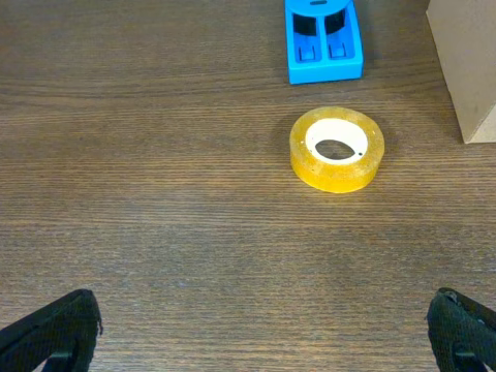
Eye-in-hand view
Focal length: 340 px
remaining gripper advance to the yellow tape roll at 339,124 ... 14 cm
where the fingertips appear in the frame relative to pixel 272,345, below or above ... above
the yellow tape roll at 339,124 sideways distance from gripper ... 5 cm right
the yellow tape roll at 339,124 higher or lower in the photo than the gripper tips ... higher
